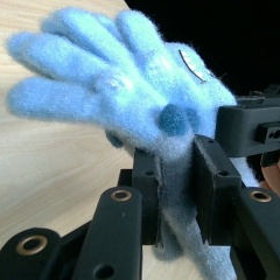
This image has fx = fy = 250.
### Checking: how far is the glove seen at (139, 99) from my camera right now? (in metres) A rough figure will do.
The depth is 0.09 m.

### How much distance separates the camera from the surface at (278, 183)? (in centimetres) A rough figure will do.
Maybe 18 cm.

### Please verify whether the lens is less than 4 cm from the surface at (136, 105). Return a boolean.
False

